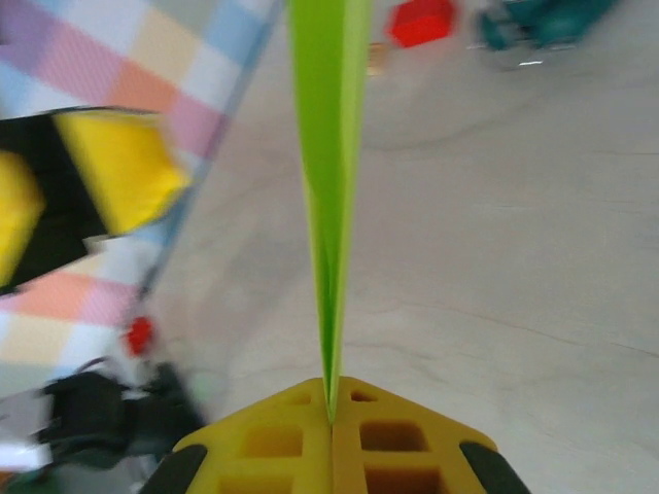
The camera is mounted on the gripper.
Looking at this photo, what's the depth of pixel (648,252)?
A. 10 cm
B. 22 cm
C. 5 cm
D. 47 cm
B

Tell me the distance between the camera and pixel (179,291).
A. 288 cm
B. 60 cm
C. 102 cm
D. 171 cm
B

If I'm looking through this camera, how far away is the red block at (421,21)?
A. 36 cm
B. 18 cm
A

